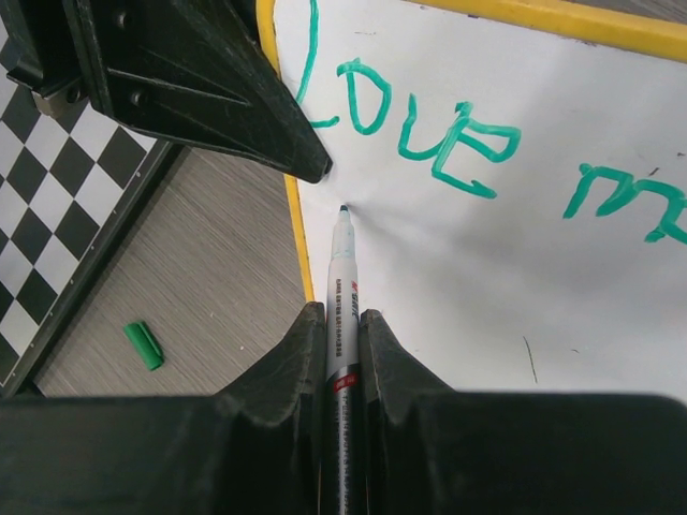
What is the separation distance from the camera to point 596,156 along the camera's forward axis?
0.390 feet

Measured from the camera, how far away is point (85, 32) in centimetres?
14.4

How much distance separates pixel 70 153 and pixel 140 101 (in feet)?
0.82

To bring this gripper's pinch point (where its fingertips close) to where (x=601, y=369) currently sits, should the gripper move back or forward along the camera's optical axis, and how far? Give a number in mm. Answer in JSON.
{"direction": "forward", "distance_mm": 35}

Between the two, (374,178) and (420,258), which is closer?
(374,178)

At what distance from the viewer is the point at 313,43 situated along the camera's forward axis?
0.449ft

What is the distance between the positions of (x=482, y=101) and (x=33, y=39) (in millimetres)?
138

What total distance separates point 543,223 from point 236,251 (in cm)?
24.0

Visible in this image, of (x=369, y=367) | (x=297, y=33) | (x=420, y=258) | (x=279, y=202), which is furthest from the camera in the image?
(x=279, y=202)

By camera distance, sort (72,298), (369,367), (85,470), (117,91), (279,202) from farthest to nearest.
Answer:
(72,298), (279,202), (117,91), (369,367), (85,470)

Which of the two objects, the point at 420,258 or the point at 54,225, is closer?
the point at 420,258

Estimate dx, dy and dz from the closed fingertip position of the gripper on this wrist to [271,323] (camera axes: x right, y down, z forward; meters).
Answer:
(-0.051, 0.027, 0.181)

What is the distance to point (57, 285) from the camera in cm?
37.5

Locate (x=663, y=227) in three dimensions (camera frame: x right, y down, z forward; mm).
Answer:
(88, -8, 124)

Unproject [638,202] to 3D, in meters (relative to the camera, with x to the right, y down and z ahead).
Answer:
(0.079, -0.015, 0.122)

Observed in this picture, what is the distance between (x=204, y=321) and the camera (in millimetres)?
349

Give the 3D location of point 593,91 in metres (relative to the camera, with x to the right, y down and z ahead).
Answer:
(0.059, -0.039, 0.108)

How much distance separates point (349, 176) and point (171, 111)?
6.9cm

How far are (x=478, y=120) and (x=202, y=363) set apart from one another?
28.9 centimetres

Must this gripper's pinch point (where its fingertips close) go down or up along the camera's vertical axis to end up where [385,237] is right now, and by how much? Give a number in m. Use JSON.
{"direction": "up", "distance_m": 0.028}

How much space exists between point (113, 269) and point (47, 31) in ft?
0.86

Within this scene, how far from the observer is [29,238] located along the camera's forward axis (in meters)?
0.38

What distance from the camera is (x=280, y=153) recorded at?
17.1 cm

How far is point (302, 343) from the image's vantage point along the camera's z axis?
0.11 metres

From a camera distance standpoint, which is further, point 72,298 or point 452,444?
point 72,298

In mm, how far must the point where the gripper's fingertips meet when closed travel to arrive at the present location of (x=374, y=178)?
53

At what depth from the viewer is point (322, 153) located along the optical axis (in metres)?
0.17
